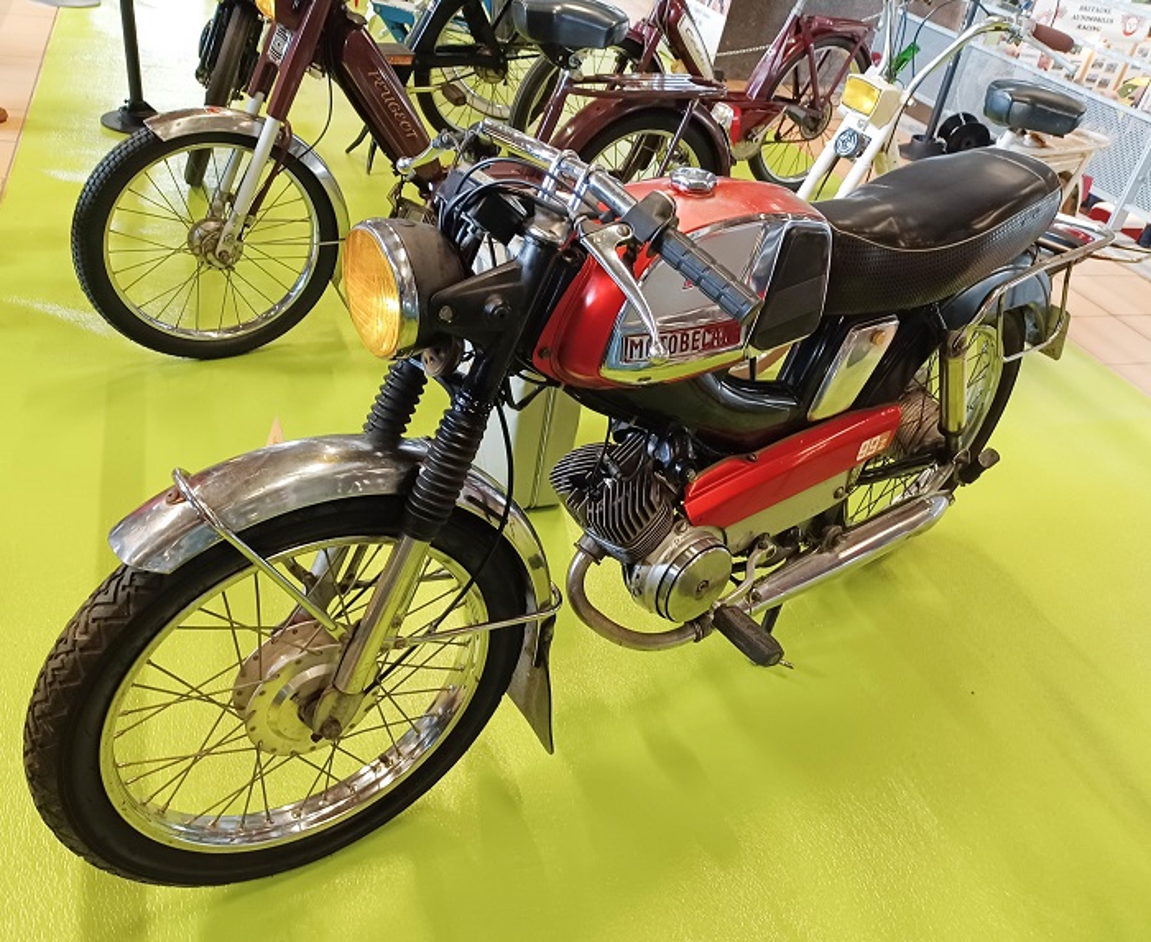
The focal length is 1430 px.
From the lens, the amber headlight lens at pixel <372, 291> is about 1.45 m away.
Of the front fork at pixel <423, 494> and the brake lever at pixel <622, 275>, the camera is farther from the front fork.
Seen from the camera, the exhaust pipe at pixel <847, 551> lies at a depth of 2.06 m.
